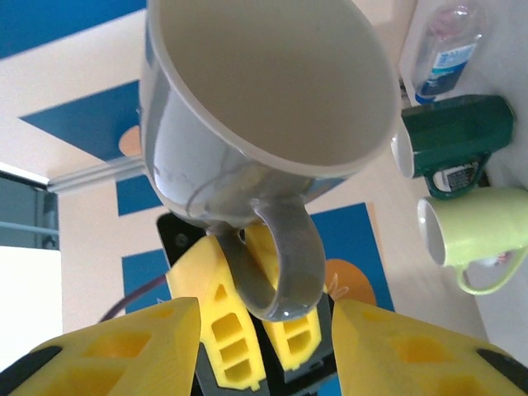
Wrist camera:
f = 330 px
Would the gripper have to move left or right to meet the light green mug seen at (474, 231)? Right
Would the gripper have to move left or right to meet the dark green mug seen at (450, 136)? Right
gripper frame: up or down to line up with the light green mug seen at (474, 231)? Down
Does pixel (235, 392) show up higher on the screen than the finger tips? No
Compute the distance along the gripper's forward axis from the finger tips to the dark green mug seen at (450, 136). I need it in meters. 0.268 m
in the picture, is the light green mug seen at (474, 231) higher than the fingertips Yes
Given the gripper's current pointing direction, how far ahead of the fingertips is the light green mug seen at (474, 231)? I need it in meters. 0.218 m
